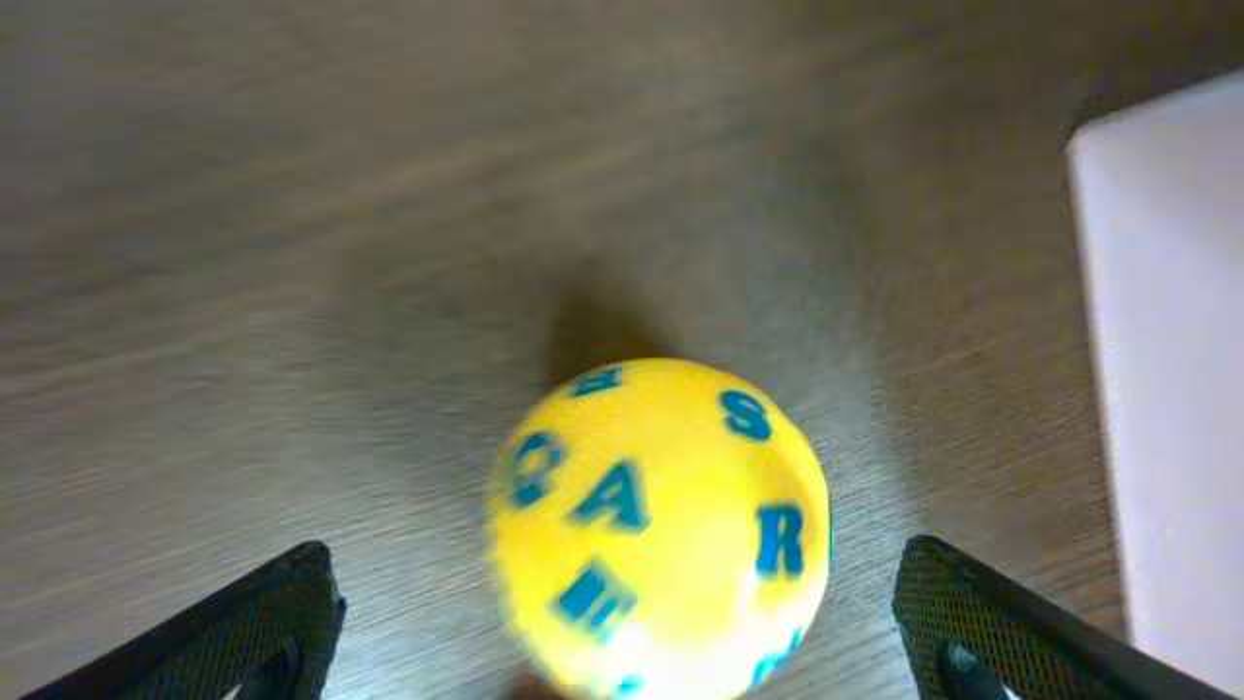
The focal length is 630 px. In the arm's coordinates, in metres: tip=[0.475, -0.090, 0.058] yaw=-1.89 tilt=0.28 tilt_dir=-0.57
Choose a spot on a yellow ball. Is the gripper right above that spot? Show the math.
Yellow ball: pixel (663, 525)
Where the gripper would land: (620, 569)
Gap right in the image ≈ 0.007 m
Gap up in the image ≈ 0.005 m
Image right, in the arm's axes = (cos(yaw), sin(yaw)) = (cos(-1.89), sin(-1.89)) = (-0.314, -0.949)
Image up, in the arm's axes = (-sin(yaw), cos(yaw)) = (0.949, -0.314)
Move = gap right * image right + gap up * image up = 0.007 * (-0.314, -0.949) + 0.005 * (0.949, -0.314) = (0.003, -0.008) m
Target = tip + move = (0.475, -0.090) + (0.003, -0.008) = (0.478, -0.098) m
Length of the move = sqrt(0.003^2 + (-0.008)^2) = 0.009 m
Lined up (within 0.02 m)? 0.009 < 0.02, so yes
